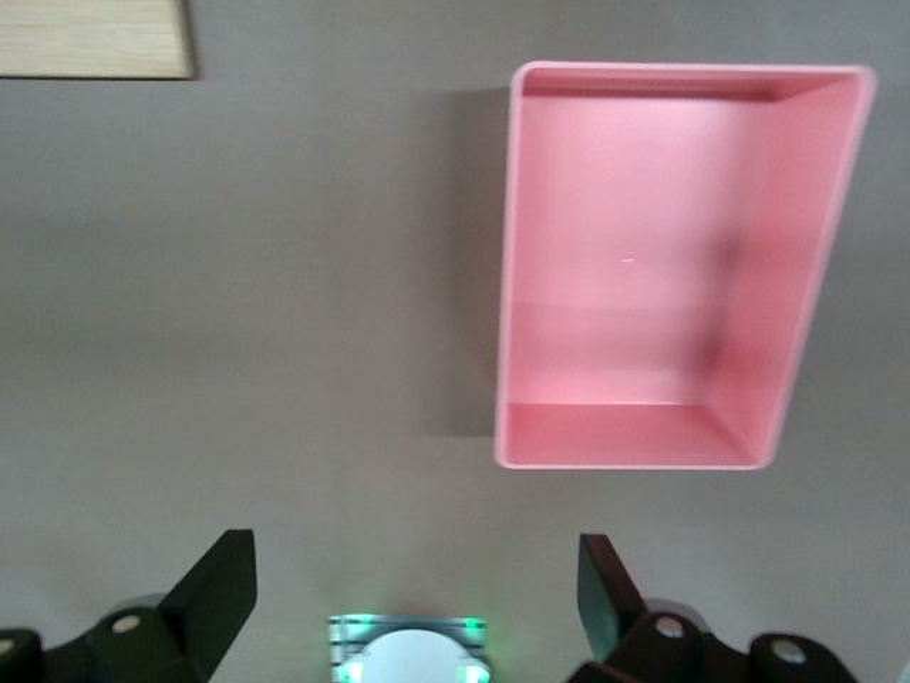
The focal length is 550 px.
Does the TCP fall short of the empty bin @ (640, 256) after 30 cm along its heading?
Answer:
yep
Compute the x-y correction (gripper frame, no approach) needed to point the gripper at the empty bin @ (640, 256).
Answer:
right by 18.4 cm; up by 10.0 cm
